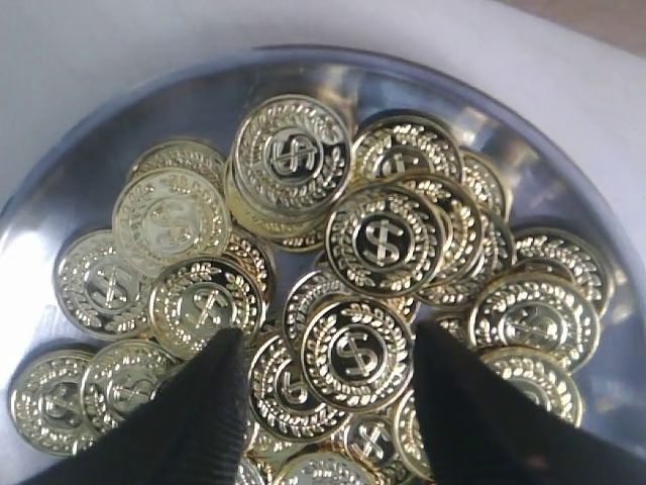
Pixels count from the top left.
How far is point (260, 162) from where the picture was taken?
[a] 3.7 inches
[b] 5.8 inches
b
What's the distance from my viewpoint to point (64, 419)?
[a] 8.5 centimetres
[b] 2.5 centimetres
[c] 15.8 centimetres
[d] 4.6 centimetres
c
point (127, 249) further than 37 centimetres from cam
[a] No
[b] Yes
a
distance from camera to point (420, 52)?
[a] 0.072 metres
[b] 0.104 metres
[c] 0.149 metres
c
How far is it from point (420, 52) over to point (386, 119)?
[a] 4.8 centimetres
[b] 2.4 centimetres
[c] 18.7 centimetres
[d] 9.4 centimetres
b
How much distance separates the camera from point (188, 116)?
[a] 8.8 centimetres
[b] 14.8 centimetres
b
